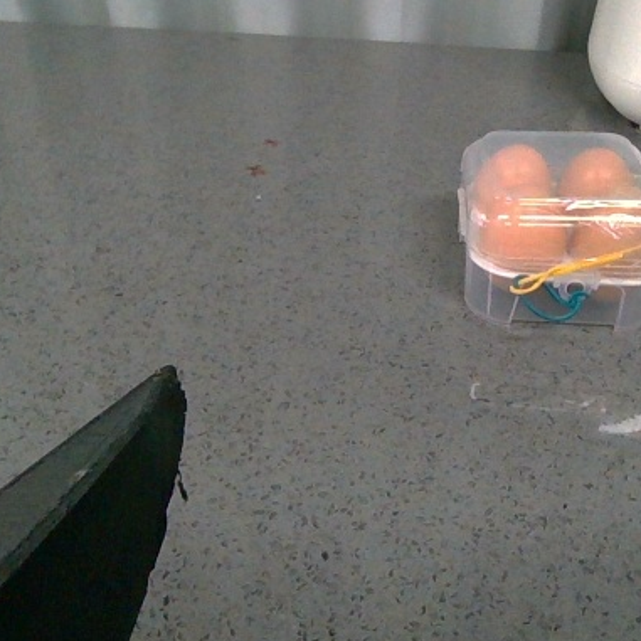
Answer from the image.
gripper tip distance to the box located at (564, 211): 22 cm
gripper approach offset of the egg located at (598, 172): 24 cm
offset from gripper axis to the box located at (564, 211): right: 7 cm, down: 7 cm
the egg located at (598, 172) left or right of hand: right
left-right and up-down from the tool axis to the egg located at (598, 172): right: 9 cm, down: 7 cm
